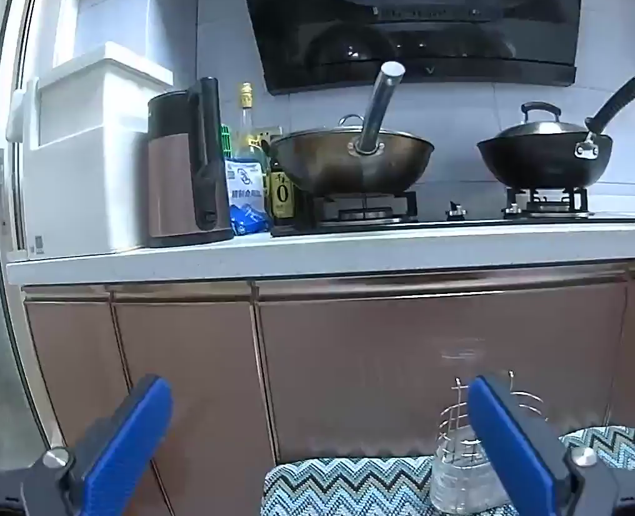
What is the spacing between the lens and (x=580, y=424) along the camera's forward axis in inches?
18.96

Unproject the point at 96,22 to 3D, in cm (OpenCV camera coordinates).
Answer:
(-59.1, -63.3, 75.9)

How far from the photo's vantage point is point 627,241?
42.1 centimetres

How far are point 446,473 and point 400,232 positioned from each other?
12.52 inches

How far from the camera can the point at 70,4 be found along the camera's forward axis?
72.9 cm

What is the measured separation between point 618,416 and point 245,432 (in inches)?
25.40

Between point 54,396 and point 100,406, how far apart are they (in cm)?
14.7

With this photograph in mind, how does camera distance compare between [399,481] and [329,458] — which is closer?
[399,481]

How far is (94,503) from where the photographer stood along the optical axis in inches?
2.44

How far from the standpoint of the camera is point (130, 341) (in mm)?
575

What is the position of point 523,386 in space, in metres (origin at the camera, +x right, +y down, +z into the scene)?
(0.306, 0.189, 0.488)

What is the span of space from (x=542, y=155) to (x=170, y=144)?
66.5 centimetres

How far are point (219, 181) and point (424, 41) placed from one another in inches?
26.30

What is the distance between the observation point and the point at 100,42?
0.765 metres

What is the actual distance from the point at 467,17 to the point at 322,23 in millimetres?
356

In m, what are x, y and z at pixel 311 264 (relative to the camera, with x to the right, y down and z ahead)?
(-0.008, 0.009, 0.500)

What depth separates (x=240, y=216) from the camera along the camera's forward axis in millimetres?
747

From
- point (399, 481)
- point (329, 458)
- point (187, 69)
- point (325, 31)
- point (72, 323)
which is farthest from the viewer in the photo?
point (187, 69)

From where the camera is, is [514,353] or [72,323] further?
[72,323]

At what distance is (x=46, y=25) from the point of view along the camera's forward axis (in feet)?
2.346

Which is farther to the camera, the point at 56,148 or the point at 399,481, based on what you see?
the point at 56,148

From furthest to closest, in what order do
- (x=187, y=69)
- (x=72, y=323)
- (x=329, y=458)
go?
1. (x=187, y=69)
2. (x=72, y=323)
3. (x=329, y=458)

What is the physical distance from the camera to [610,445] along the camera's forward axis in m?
0.404
